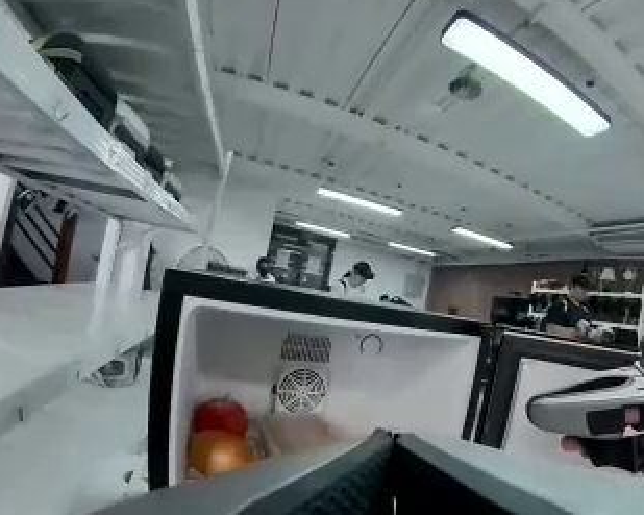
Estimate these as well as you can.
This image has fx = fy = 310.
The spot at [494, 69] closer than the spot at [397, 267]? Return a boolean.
true

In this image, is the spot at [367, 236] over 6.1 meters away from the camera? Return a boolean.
false

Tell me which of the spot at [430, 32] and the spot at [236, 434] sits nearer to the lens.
the spot at [236, 434]

